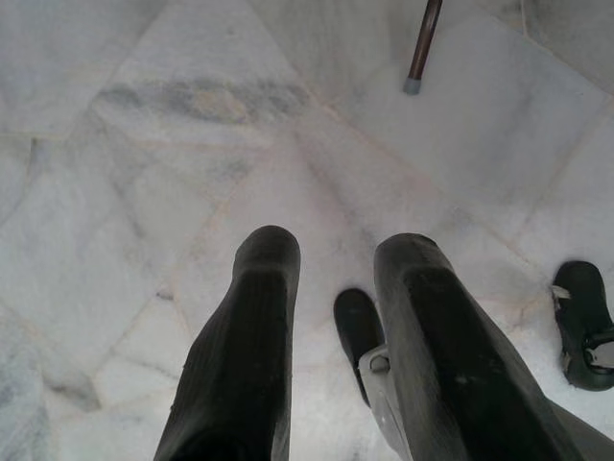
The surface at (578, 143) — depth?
Roughly 60.2 centimeters from the viewpoint.
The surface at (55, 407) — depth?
Roughly 66.2 centimeters from the viewpoint.
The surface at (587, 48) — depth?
Roughly 60.7 centimeters from the viewpoint.
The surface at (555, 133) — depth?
Roughly 60.6 centimeters from the viewpoint.
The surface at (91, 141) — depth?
Roughly 67.4 centimeters from the viewpoint.
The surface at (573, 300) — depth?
Roughly 57.7 centimeters from the viewpoint.
